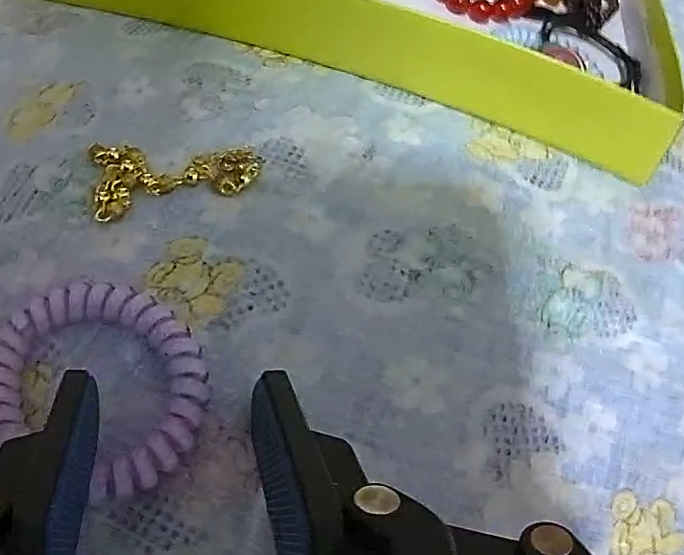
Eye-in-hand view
Which is the more distant of the lime-green shallow cardboard tray at column 300, row 15 and the pale blue floral tablecloth at column 655, row 366?
The lime-green shallow cardboard tray
how far away is the spot at pixel column 71, row 470 from the camera in this shot
Measure in cm.
8.6 centimeters
Which one is more in the foreground, the spot at pixel column 608, row 103 or the spot at pixel column 133, row 256?
The spot at pixel column 133, row 256
Between the spot at pixel column 298, row 30 and the spot at pixel column 648, row 291, which is nearer the lens?
The spot at pixel column 648, row 291
